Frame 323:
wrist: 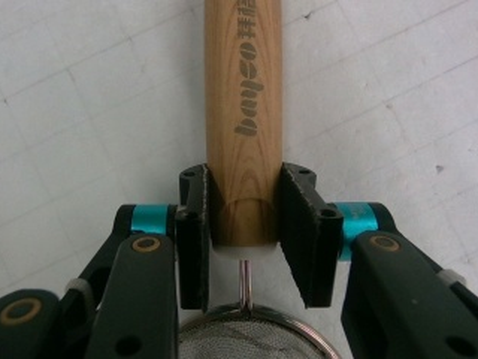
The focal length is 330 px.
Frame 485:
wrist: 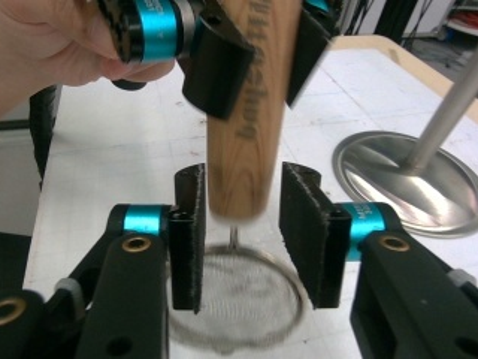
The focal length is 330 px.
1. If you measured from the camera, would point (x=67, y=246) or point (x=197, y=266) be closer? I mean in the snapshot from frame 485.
Point (x=197, y=266)
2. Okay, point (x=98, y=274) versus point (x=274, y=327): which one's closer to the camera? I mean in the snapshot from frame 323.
Point (x=98, y=274)
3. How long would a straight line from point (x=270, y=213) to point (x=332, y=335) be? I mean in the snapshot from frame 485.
107 mm
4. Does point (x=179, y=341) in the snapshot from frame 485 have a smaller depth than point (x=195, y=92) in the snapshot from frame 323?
No
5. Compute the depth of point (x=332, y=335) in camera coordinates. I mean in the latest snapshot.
219 mm
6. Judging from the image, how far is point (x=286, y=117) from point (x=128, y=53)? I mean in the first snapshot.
59 mm
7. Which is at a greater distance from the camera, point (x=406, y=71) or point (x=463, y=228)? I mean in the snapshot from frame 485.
Point (x=406, y=71)
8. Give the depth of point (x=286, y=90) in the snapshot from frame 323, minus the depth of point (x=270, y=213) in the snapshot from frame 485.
-176 mm
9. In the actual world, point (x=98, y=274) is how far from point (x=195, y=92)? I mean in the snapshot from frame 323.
69 mm
